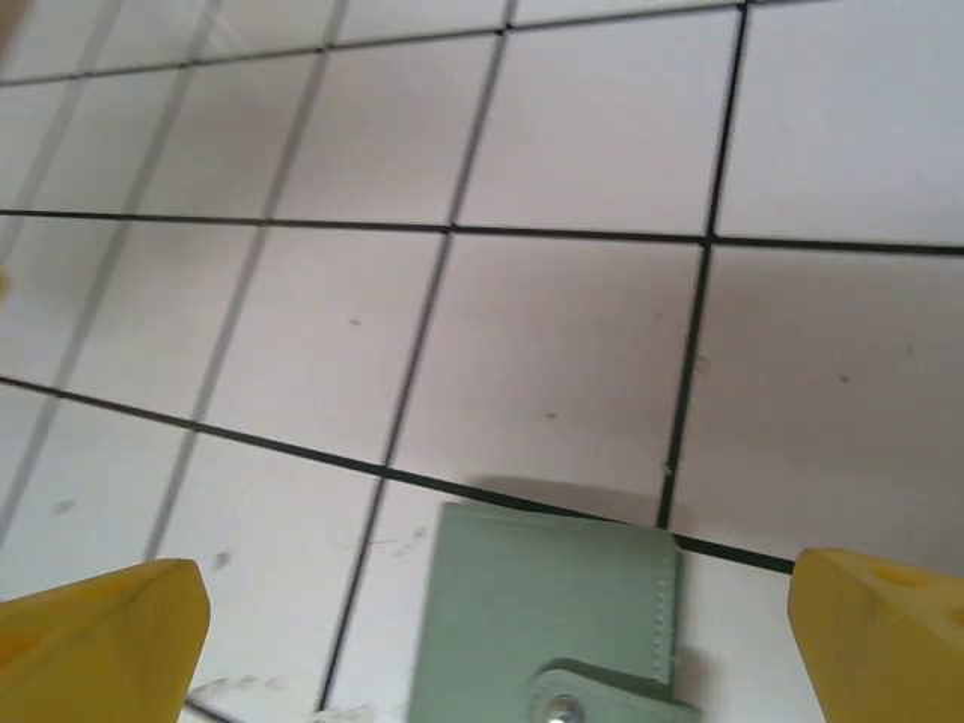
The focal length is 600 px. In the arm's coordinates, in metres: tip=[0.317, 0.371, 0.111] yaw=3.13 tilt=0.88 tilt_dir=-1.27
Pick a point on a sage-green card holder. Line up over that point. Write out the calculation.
Sage-green card holder: at (550, 621)
Where the gripper would land: (609, 588)
Offset right in the picture ≈ -0.018 m
Offset up in the picture ≈ -0.009 m
Picture right, in the arm's axes = (cos(yaw), sin(yaw)) = (cos(3.13), sin(3.13)) = (-1.000, 0.012)
Picture up, in the arm's axes = (-sin(yaw), cos(yaw)) = (-0.012, -1.000)
Move = offset right × picture right + offset up × picture up = -0.018 × (-1.000, 0.012) + (-0.009) × (-0.012, -1.000) = (0.018, 0.009) m
Goal = tip + move = (0.317, 0.371) + (0.018, 0.009) = (0.335, 0.380) m
Distance to move = √(0.018² + 0.009²) = 0.02012 m
Lined up to begin with (within 0.02 m)? 0.02012 ≥ 0.02, so no
